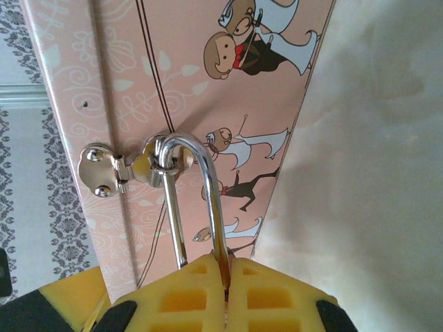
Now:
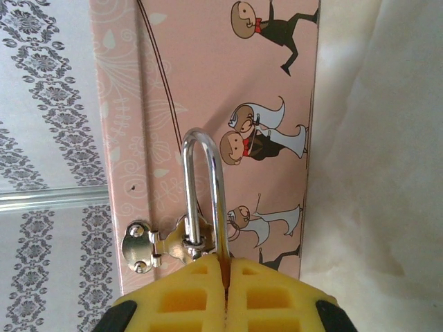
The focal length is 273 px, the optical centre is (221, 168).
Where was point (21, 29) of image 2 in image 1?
out of view
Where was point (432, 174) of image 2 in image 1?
out of view
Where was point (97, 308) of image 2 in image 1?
[69, 209]
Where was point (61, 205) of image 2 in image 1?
[15, 105]
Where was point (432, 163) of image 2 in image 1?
out of view
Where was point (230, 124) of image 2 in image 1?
moved
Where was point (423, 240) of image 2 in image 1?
out of view
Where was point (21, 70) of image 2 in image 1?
out of view
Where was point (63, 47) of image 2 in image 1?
out of view
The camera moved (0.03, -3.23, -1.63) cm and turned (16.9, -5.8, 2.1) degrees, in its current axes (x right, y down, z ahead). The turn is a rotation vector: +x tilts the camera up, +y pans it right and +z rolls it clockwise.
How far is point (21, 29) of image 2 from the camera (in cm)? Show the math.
In image 1: out of view, so can't triangulate
Estimated depth ~ 33.7 cm
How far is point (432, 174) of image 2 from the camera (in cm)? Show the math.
In image 1: out of view, so can't triangulate
Estimated depth ~ 7.0 cm
